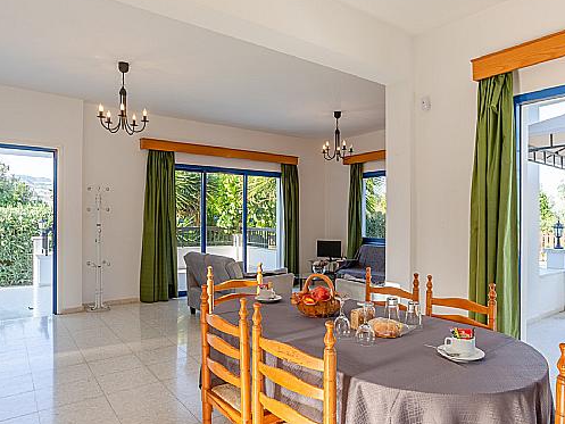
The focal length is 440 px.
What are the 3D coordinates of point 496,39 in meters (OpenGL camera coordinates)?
(1.57, 1.27, -3.10)

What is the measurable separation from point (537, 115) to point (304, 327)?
2.56m

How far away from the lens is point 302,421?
159 centimetres

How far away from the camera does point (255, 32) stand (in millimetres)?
2818

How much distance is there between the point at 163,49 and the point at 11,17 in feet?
3.89

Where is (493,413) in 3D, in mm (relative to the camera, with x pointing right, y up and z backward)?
(665, -633, -1318)

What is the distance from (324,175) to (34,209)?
17.5 feet

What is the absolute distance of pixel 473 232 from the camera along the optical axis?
3.14m

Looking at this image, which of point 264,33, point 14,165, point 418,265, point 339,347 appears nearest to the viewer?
point 339,347

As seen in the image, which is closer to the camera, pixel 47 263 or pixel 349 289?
pixel 349 289

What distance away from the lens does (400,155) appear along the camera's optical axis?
375 cm

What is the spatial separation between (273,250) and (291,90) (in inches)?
157

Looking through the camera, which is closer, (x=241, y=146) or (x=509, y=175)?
(x=509, y=175)

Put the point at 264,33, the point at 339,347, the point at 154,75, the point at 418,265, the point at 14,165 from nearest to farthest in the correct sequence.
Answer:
the point at 339,347 → the point at 264,33 → the point at 418,265 → the point at 154,75 → the point at 14,165

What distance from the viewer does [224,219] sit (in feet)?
26.6

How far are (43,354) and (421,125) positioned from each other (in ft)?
13.7

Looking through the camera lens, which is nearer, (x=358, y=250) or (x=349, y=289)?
(x=349, y=289)

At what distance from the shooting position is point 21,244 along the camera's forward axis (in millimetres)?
7552

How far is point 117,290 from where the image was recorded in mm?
6842

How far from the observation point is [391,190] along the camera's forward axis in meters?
3.87

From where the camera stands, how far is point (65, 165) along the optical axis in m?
6.20

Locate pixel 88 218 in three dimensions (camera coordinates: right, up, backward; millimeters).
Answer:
(-2821, -102, -6596)

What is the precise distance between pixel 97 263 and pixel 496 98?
228 inches
